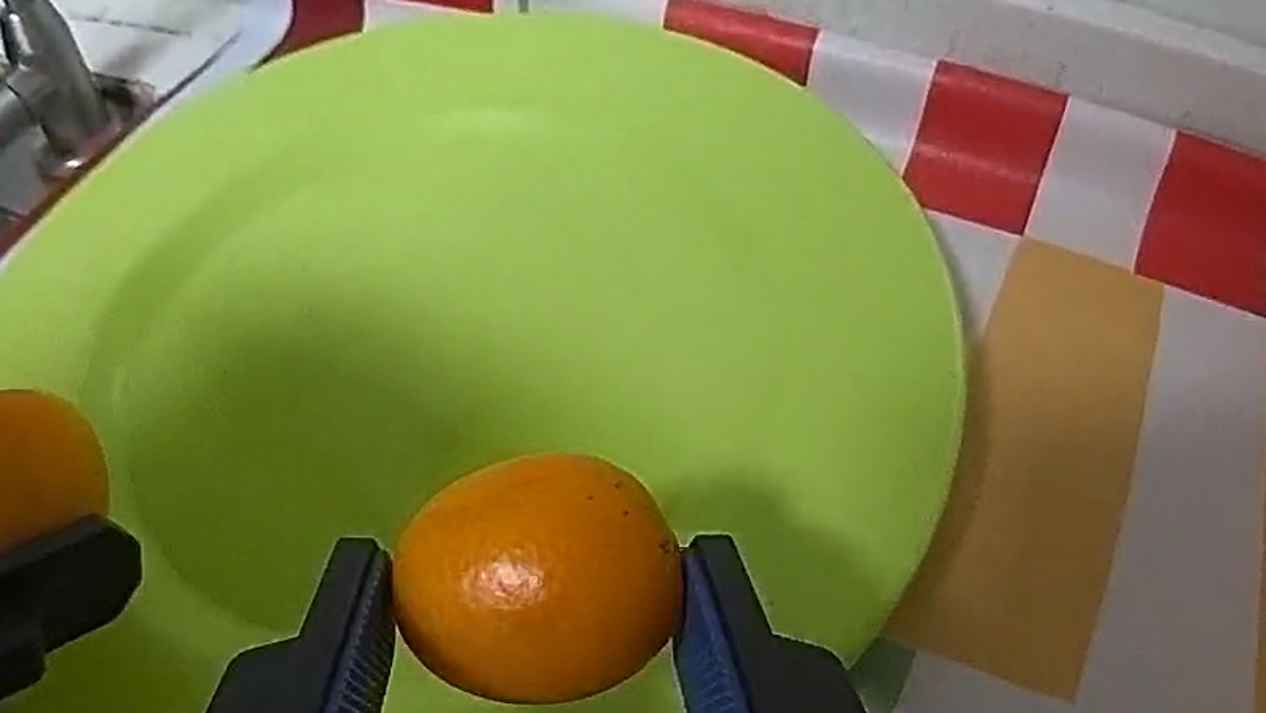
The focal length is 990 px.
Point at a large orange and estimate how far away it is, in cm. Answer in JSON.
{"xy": [539, 573], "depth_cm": 10.7}
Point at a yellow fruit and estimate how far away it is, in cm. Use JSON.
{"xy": [18, 466], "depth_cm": 13.8}
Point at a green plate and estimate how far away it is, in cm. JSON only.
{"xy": [407, 257], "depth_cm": 22.8}
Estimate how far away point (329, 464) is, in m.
0.192
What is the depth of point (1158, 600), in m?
0.149
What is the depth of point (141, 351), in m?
0.219
